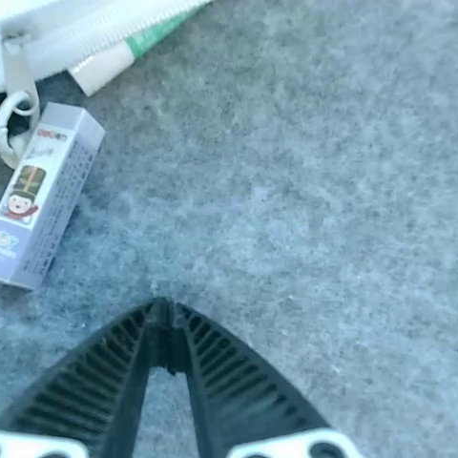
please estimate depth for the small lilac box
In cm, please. 13.3
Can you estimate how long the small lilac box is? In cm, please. 5.9
